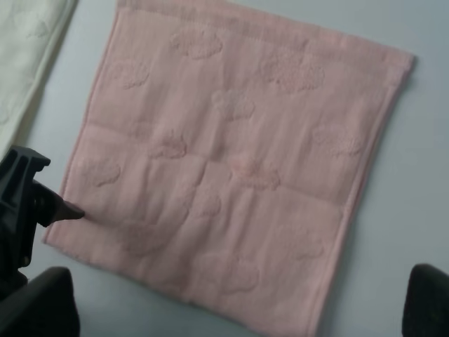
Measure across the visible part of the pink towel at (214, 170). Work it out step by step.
Actual size ~ 25.5 cm
Edges: (170, 295), (271, 14)
Size in pixels = sqrt((271 - 170)**2 + (295 - 14)**2) = 299 px
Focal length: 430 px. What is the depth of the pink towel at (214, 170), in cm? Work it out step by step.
Depth = focal length * actual size / size in pixels = 430 * 25.5 / 299 = 36.7 cm
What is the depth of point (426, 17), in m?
0.34
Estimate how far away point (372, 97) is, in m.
0.35
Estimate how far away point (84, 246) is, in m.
0.38
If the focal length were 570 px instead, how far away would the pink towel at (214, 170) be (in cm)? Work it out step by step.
Depth = focal length * actual size / size in pixels = 570 * 25.5 / 299 = 48.6 cm
